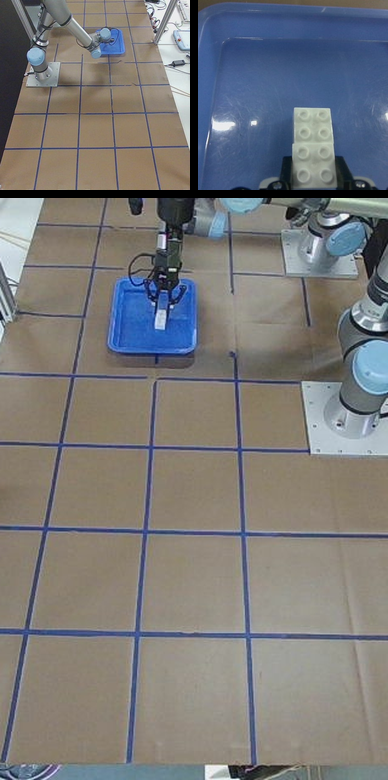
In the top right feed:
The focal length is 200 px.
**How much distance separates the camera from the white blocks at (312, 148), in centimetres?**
Around 15.0 centimetres.

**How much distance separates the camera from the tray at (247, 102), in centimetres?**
Around 18.9 centimetres.

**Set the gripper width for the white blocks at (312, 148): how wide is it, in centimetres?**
Around 3.2 centimetres.

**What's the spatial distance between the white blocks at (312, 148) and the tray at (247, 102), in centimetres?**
Around 8.0 centimetres.

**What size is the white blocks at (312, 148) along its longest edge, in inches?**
Around 2.5 inches.

